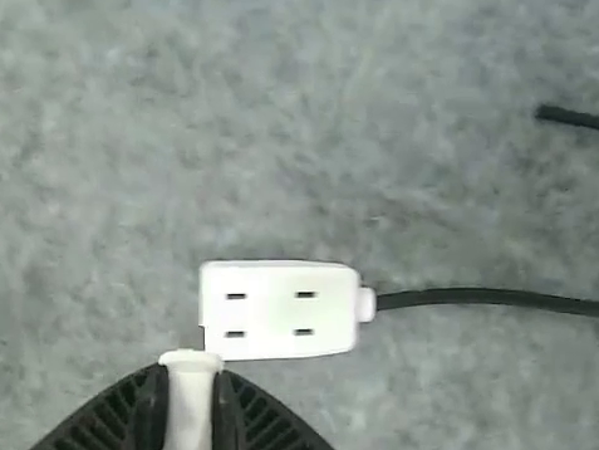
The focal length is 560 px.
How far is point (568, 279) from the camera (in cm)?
19.6
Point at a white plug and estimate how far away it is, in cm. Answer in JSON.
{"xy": [264, 309], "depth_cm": 17.7}
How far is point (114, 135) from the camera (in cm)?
19.2
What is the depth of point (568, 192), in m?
0.19
